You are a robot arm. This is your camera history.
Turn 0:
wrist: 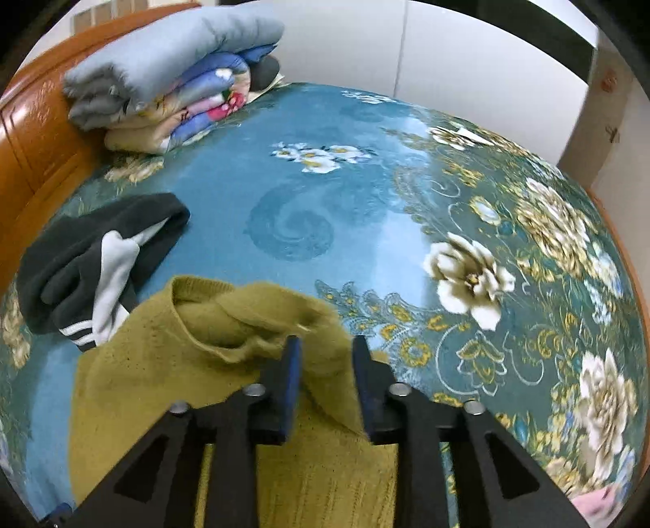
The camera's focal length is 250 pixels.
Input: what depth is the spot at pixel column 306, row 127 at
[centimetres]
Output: 57.4
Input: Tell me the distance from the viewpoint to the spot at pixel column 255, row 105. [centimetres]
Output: 70.9
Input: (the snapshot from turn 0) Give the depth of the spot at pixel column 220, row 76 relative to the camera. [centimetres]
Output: 52.1
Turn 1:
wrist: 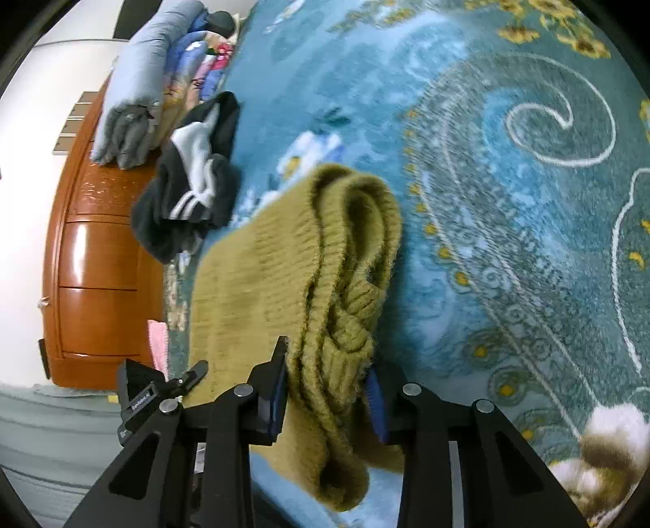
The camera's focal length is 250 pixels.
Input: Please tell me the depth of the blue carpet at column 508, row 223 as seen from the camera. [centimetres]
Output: 9.2
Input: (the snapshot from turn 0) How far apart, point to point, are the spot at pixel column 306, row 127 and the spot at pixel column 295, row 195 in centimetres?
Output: 31.0
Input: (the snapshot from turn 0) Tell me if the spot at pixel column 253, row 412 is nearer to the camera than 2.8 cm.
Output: no
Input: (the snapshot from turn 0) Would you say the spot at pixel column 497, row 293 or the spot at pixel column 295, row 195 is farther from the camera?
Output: spot at pixel column 295, row 195
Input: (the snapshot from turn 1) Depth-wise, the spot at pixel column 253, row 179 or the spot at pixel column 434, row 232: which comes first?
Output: spot at pixel column 434, row 232
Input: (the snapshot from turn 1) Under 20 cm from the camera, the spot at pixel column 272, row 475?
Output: no
